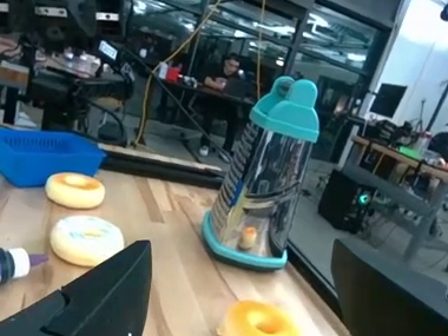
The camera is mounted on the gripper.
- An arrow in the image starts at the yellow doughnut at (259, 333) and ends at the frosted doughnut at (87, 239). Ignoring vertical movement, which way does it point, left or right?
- Left
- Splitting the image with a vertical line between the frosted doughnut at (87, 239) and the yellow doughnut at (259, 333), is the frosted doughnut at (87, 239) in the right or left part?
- Left
